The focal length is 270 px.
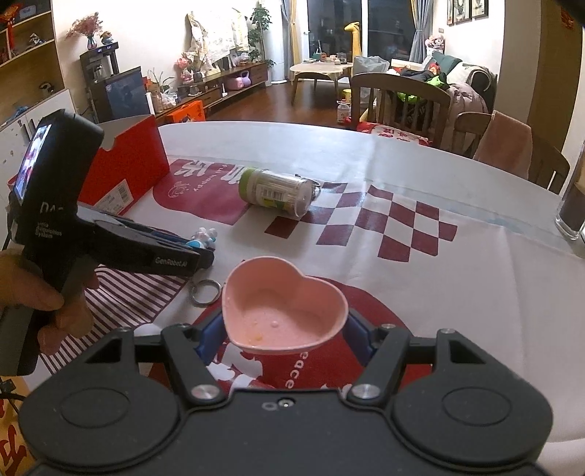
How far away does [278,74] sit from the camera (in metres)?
3.97

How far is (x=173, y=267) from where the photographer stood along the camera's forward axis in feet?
0.57

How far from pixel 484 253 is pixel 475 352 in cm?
24.8

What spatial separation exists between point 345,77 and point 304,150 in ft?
12.88

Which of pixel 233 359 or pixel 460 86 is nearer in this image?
pixel 233 359

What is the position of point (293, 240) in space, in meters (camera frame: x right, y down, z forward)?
(0.006, -0.012, 0.286)

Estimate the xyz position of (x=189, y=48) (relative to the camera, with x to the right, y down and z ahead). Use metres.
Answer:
(-1.169, -2.437, 2.457)

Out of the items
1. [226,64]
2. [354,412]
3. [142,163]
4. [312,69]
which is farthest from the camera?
[226,64]

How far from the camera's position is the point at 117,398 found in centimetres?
4.8

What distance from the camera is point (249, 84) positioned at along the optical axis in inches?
134.16

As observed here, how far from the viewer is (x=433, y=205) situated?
0.32 meters

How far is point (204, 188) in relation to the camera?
14.69 inches

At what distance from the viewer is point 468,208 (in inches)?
12.37

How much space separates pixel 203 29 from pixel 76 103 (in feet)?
6.06

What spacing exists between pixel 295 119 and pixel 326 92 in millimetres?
1304

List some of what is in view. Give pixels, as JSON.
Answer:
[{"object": "pink cloth", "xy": [512, 147]}]

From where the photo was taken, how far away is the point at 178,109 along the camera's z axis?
235.3 cm

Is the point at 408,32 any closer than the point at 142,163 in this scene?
No
